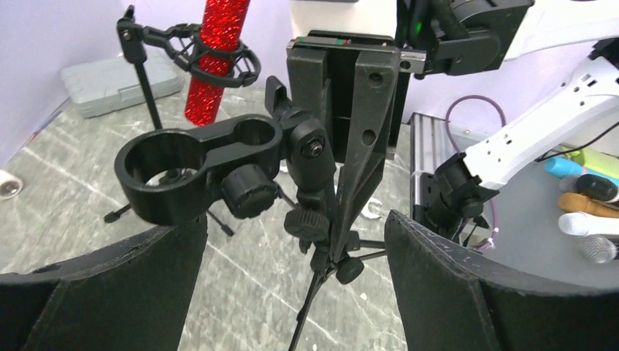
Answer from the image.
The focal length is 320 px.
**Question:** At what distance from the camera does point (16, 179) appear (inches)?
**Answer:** 19.4

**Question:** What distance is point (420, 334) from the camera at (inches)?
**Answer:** 4.0

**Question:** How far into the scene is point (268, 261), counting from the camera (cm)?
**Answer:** 50.0

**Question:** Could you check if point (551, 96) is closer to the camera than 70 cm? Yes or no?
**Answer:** Yes.

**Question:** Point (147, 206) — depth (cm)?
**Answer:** 9.6

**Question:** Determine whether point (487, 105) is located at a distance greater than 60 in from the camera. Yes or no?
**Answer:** No.

